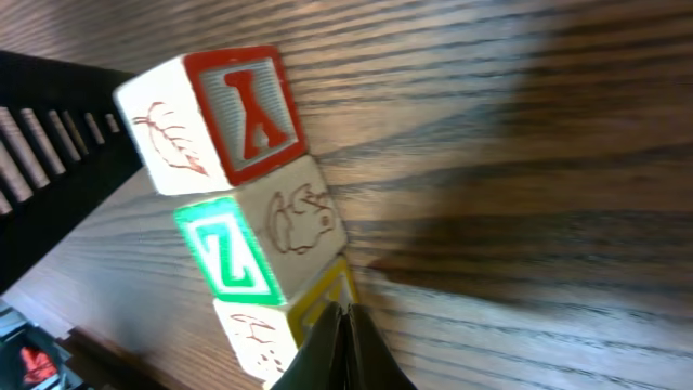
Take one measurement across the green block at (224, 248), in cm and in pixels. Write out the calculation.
Physical span: about 2.9 cm
Edges: (201, 203), (253, 302)
Span in pixels = sqrt((253 - 201)^2 + (302 - 203)^2) = 112 px
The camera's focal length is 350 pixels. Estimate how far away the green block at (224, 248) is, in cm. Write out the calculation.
Depth = focal length * physical span / span in pixels = 350 * 2.9 / 112 = 9.1 cm
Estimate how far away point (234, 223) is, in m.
0.08
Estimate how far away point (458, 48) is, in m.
0.07
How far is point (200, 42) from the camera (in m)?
0.11
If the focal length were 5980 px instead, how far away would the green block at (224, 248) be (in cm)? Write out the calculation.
Depth = focal length * physical span / span in pixels = 5980 * 2.9 / 112 = 154.8 cm
